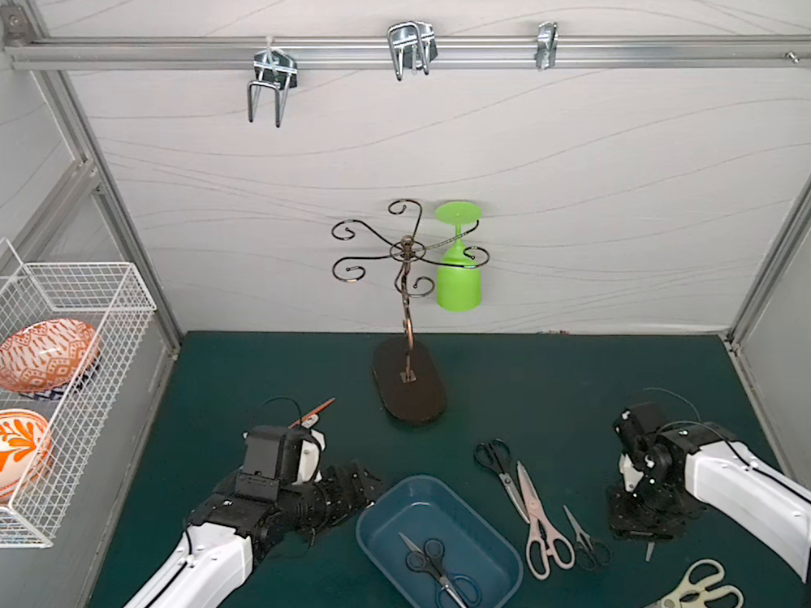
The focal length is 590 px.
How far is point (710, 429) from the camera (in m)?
0.674
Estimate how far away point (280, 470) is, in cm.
67.6
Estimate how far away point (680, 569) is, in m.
0.912
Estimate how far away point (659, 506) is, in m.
0.741
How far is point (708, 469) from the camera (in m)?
0.615
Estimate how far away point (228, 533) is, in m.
0.577
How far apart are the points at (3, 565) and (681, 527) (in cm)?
87.3
